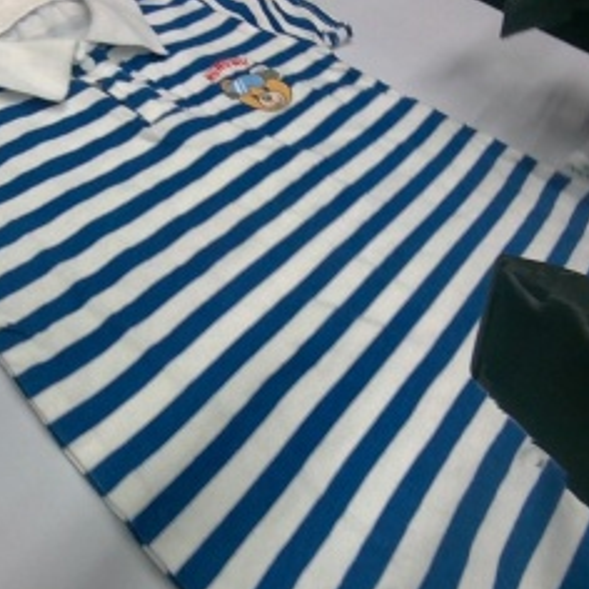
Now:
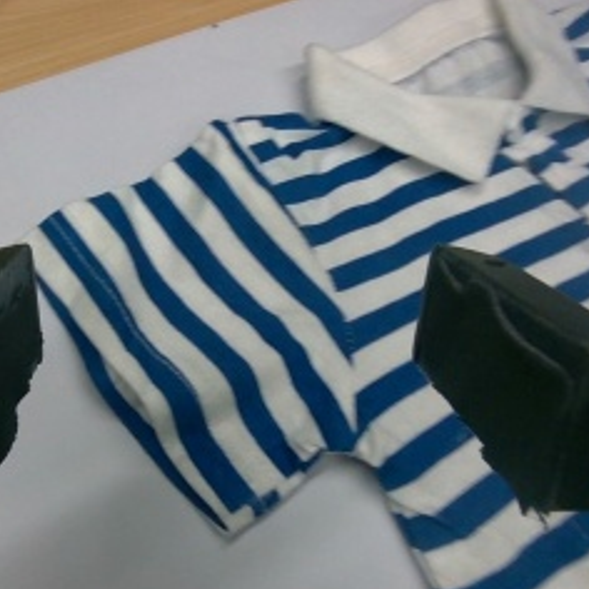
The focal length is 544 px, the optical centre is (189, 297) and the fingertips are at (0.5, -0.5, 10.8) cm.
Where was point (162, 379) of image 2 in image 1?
out of view
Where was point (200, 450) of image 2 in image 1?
out of view
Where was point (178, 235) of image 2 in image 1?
out of view
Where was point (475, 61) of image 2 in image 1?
[58, 16]
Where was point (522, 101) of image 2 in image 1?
[86, 38]
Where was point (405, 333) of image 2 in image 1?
out of view
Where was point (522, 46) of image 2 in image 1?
[87, 0]
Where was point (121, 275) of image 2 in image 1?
out of view
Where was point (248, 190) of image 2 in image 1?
out of view
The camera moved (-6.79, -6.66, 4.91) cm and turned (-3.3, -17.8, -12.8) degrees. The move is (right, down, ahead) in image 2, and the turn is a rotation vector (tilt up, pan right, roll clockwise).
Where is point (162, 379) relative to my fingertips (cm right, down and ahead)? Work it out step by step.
Match in image 1: out of view, so can't triangulate
Estimated depth ≈ 16.2 cm
Right of the camera = (x − centre x) × depth ÷ focal length = (162 − 189) × 16.2 ÷ 544 = -0.8 cm
Down from the camera = (y − centre y) × depth ÷ focal length = (379 − 297) × 16.2 ÷ 544 = 2.4 cm
From the fingertips = (right, down, depth) − fingertips = (-0.8, 2.4, 16.2) − (0.5, -0.5, 10.8) = (-1.3, 2.9, 5.4) cm
Would the fingertips close on that exact spot? no
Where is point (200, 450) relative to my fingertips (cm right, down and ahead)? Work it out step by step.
Match in image 1: out of view, so can't triangulate
Estimated depth ≈ 15.2 cm
Right of the camera = (x − centre x) × depth ÷ focal length = (200 − 189) × 15.2 ÷ 544 = 0.3 cm
Down from the camera = (y − centre y) × depth ÷ focal length = (450 − 297) × 15.2 ÷ 544 = 4.3 cm
From the fingertips = (right, down, depth) − fingertips = (0.3, 4.3, 15.2) − (0.5, -0.5, 10.8) = (-0.2, 4.8, 4.4) cm
Would the fingertips close on that exact spot? no
